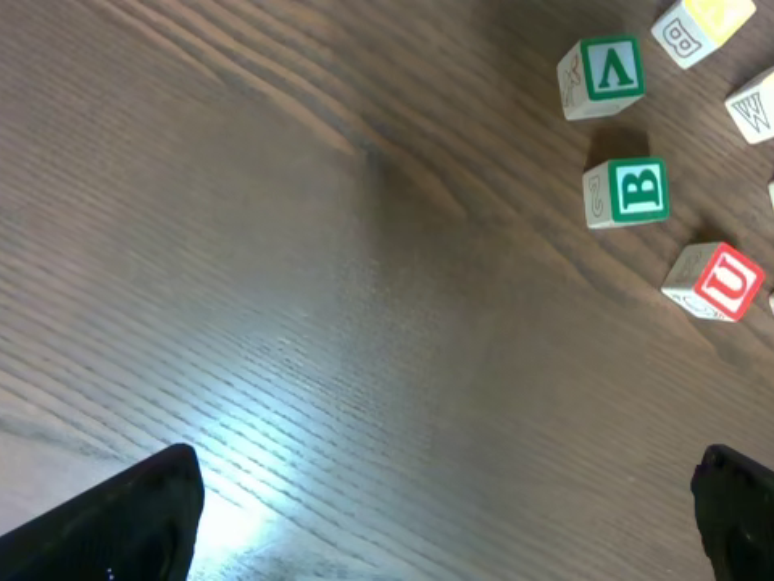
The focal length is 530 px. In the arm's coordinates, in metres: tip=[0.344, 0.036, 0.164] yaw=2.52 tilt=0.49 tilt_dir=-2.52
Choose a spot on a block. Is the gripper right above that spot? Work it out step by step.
Block: pixel (715, 281)
Spot straight below the gripper: (384, 359)
Error right in the image ≈ 0.160 m
Error up in the image ≈ 0.041 m
Image right, in the arm's axes = (cos(yaw), sin(yaw)) = (cos(2.52), sin(2.52)) = (-0.813, 0.582)
Image up, in the arm's axes = (-sin(yaw), cos(yaw)) = (-0.582, -0.813)
Move = error right × image right + error up × image up = 0.160 × (-0.813, 0.582) + 0.041 × (-0.582, -0.813) = (-0.154, 0.060) m
New position = tip + move = (0.344, 0.036) + (-0.154, 0.060) = (0.190, 0.096) m
Distance to move = √((-0.154)² + 0.060²) = 0.165 m
Lined up (within 0.02 m)? 0.165 ≥ 0.02, so no
